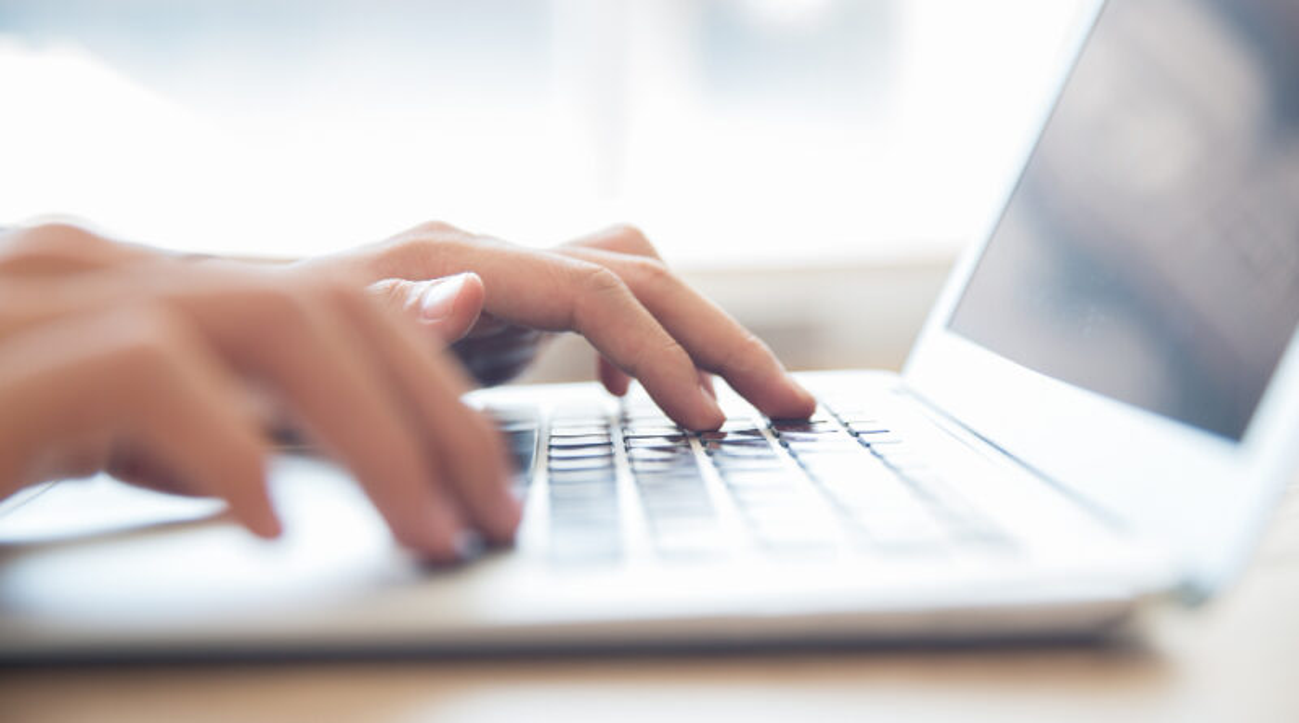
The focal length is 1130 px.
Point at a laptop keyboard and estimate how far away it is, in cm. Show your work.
Position in the image: (739, 484)
Edges: (515, 460), (1007, 538)
Size in the image = √((1007 − 515)² + (538 − 460)²) = 498 px
Actual size ≈ 11.0 cm
Distance = focal length × actual size / size in the image = 1130 × 11.0 / 498 = 25.0 cm
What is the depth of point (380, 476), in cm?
21.2
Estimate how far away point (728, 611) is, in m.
0.191
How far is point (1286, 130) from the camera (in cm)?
24.0
